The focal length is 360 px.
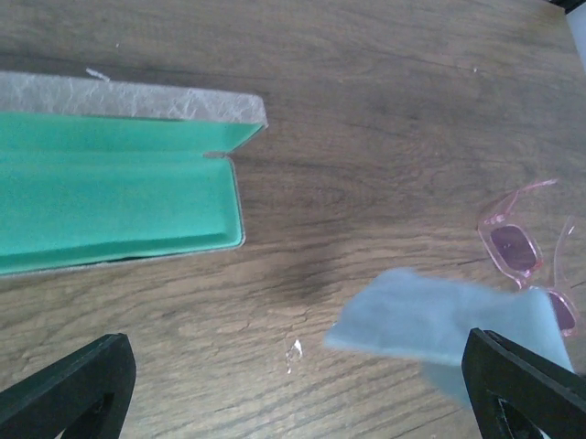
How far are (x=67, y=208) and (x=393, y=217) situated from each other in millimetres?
254

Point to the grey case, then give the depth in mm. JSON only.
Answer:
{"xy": [111, 192], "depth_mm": 225}

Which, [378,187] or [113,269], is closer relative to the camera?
[113,269]

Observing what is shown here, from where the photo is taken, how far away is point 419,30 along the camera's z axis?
41.8 cm

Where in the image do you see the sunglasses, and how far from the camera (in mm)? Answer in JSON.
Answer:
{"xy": [520, 250], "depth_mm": 363}

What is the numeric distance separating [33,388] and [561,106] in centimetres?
68.1

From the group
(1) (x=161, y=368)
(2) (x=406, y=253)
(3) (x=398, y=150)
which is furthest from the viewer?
(3) (x=398, y=150)

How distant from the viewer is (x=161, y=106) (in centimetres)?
16.7

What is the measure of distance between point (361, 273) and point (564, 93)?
1.641 feet

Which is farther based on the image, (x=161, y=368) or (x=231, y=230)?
(x=231, y=230)

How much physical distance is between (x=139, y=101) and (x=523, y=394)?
6.83 inches

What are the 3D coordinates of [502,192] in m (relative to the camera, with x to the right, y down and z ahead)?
(0.239, -0.035, 0.415)

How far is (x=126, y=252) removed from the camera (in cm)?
20.9

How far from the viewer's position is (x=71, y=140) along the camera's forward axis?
18.4cm

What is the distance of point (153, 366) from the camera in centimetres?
21.4

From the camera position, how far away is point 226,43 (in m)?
0.293

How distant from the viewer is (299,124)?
12.05 inches

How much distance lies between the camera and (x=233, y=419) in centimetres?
22.7

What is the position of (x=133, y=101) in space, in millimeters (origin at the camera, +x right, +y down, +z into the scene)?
(-74, -55, 161)
